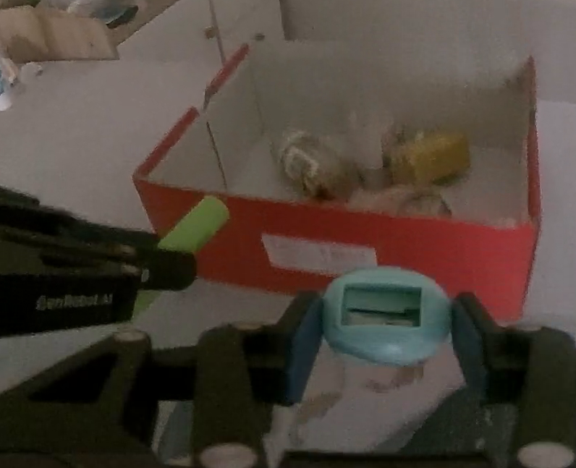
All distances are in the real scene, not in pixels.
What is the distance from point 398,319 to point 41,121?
0.678m

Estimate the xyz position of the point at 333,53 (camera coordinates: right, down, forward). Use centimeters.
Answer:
(3.9, -16.3, 46.8)

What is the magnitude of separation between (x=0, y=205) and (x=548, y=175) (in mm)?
427

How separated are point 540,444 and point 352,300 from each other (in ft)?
0.319

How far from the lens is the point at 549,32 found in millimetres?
1028

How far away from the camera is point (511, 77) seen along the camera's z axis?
418 millimetres

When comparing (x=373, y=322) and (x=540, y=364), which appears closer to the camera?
(x=540, y=364)

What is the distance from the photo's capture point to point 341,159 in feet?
1.462

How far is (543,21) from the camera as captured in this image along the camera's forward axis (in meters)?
1.018

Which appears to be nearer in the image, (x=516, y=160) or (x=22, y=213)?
(x=22, y=213)

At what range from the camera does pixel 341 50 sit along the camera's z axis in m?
0.463

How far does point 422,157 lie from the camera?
420 millimetres

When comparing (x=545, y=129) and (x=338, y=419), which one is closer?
(x=338, y=419)

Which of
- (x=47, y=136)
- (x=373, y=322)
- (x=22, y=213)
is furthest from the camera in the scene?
(x=47, y=136)

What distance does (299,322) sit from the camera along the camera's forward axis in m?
0.127

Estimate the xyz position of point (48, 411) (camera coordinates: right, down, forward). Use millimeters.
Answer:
(-38, 27, 74)

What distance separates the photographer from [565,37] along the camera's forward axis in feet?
3.353

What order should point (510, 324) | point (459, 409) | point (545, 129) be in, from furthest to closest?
point (545, 129), point (510, 324), point (459, 409)

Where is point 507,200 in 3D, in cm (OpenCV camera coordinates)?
(18.5, -2.7, 42.8)

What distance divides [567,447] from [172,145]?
37.7 cm

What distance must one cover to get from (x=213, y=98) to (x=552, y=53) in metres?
0.948

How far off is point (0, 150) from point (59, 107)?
0.107m

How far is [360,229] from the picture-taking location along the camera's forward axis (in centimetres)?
31.7
